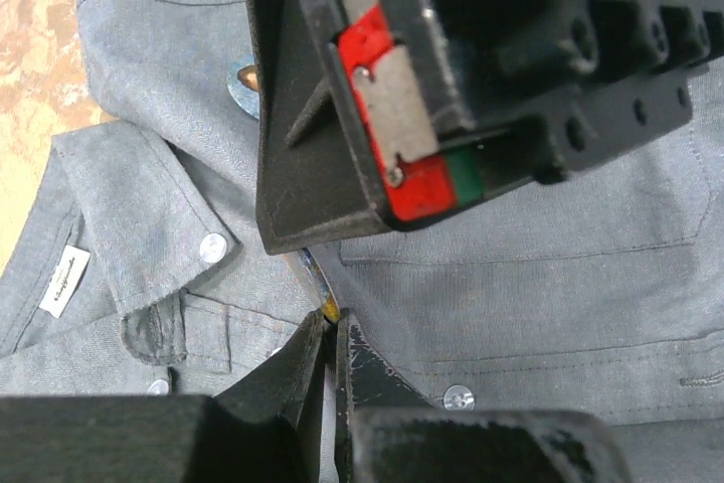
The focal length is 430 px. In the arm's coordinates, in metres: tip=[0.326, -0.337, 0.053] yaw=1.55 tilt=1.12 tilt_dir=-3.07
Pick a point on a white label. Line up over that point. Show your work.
White label: at (76, 257)
Going straight down, the gripper lands at: (352, 327)
Error right in the picture ~ -0.131 m
Error up in the picture ~ 0.033 m
Picture right, in the arm's axes = (cos(yaw), sin(yaw)) = (cos(1.55), sin(1.55)) = (0.021, 1.000)
Picture up, in the arm's axes = (-sin(yaw), cos(yaw)) = (-1.000, 0.021)
Move = error right * picture right + error up * picture up = -0.131 * (0.021, 1.000) + 0.033 * (-1.000, 0.021) = (-0.036, -0.130) m
Target = tip + move = (0.326, -0.337) + (-0.036, -0.130) = (0.290, -0.467) m
Distance to move = sqrt((-0.036)**2 + (-0.130)**2) = 0.135 m
Lined up to begin with (within 0.02 m)? 0.135 >= 0.02, so no
